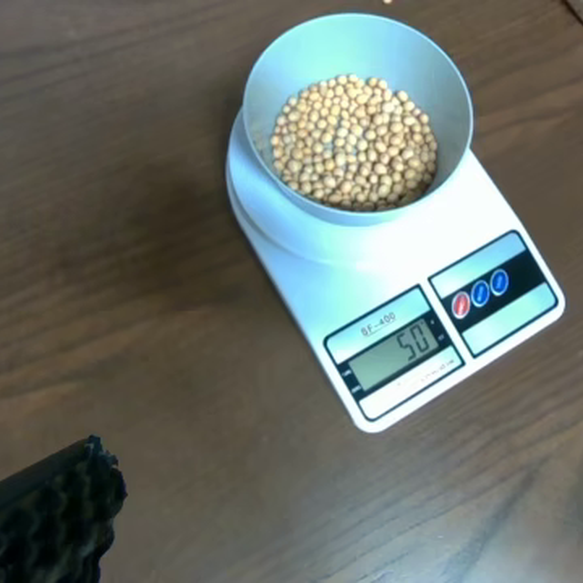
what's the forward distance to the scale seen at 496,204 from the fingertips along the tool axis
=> 25.1 centimeters
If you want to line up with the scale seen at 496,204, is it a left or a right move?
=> right
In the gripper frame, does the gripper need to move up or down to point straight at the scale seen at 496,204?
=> down
